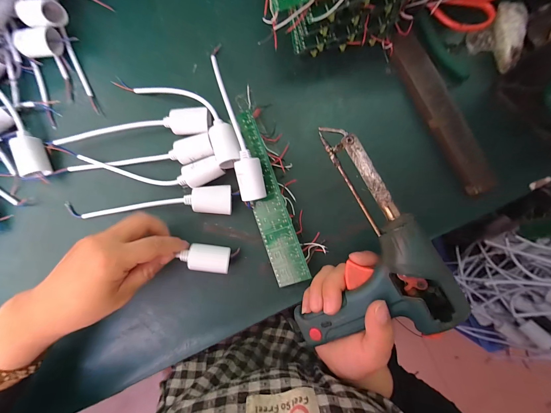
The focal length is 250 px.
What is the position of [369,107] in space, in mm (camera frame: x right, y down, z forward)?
(114, -120, 303)

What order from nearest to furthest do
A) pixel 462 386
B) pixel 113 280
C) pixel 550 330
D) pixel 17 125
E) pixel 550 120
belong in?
pixel 113 280, pixel 550 120, pixel 17 125, pixel 550 330, pixel 462 386

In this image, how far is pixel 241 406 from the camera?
20.6 centimetres

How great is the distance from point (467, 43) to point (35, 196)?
0.553 metres

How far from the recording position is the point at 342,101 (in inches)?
12.07

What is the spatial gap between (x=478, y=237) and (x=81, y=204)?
0.709 m

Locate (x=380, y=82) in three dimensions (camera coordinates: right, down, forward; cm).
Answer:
(12.7, -15.0, 30.2)

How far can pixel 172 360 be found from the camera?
0.286 m

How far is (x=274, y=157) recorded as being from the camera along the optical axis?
291mm

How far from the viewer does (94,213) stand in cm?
30.5

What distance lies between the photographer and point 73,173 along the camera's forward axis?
307 millimetres

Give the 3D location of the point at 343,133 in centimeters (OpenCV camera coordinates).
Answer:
(6.1, -6.5, 22.0)

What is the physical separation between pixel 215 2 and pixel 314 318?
0.394m

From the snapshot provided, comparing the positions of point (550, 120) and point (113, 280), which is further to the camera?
point (550, 120)

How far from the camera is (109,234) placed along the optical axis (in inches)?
9.14

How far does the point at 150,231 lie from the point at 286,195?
0.150 meters

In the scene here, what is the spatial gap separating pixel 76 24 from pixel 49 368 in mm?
424

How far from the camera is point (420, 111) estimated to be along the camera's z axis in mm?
289

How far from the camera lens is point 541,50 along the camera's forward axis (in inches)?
9.77

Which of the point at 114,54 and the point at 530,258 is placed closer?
the point at 114,54

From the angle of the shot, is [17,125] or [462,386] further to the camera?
[462,386]

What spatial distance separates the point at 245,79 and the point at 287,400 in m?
0.338

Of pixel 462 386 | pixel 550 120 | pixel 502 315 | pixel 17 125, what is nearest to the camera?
pixel 550 120
